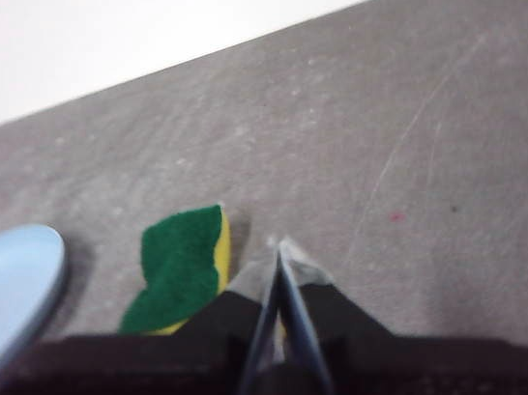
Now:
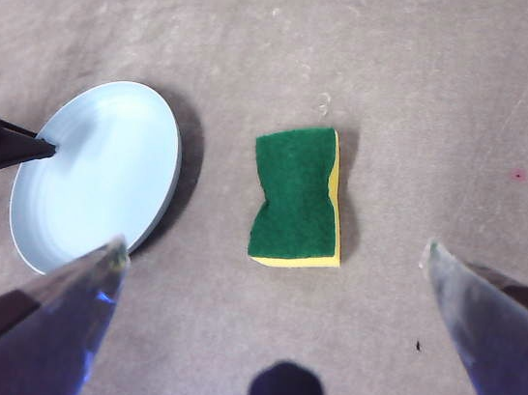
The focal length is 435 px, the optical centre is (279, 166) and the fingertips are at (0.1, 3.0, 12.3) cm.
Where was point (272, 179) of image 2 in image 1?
[153, 258]
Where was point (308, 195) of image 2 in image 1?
[191, 263]
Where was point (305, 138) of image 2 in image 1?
[190, 217]
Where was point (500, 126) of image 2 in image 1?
[372, 188]
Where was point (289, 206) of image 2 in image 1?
[169, 276]
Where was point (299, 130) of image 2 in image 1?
[184, 212]
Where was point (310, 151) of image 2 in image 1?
[195, 226]
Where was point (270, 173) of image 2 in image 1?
[152, 254]
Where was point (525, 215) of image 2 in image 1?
[409, 246]
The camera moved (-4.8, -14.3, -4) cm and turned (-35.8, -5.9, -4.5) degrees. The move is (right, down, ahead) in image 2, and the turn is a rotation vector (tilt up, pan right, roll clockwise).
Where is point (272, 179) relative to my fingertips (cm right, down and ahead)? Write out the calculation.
Match in image 1: (153, 258)
Lens distortion: small
With the camera's turn undone = (153, 258) rotated by (35.8, 5.9, 4.5) degrees = (198, -35)
Shift in y = -35 − 179 = -214 px
Pixels from centre = -35 − 166 = -201 px
Depth = (focal length × move down − pixels from centre × move ahead) / shift = (435 × (-14.3) − (-201) × (-4)) / (-214) = (-6220.5 − 804) / (-214) = -7024.5 / (-214) = 32.8 cm
Right of the camera = (x − centre x) × depth / focal length = (272 − 279) × 32.8 / 435 = -0.5 cm
Down from the camera = (y − centre y) × depth / focal length = (179 − 166) × 32.8 / 435 = 1.0 cm
From the fingertips = (right, down, depth) − fingertips = (-0.5, 1.0, 32.8) − (0.1, 3.0, 12.3) = (-0.6, -2.0, 20.5) cm
Would the fingertips close on that exact spot? no
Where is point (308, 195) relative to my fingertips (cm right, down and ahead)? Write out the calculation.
Match in image 1: (191, 263)
Lens distortion: small
With the camera's turn undone = (191, 263) rotated by (35.8, 5.9, 4.5) degrees = (238, -26)
Shift in y = -26 − 195 = -221 px
Pixels from centre = -26 − 166 = -192 px
Depth = (focal length × move down − pixels from centre × move ahead) / shift = (435 × (-14.3) − (-192) × (-4)) / (-221) = (-6220.5 − 768) / (-221) = -6988.5 / (-221) = 31.6 cm
Right of the camera = (x − centre x) × depth / focal length = (308 − 279) × 31.6 / 435 = 2.1 cm
Down from the camera = (y − centre y) × depth / focal length = (195 − 166) × 31.6 / 435 = 2.1 cm
From the fingertips = (right, down, depth) − fingertips = (2.1, 2.1, 31.6) − (0.1, 3.0, 12.3) = (2.0, -0.9, 19.3) cm
Would the fingertips close on that exact spot? no
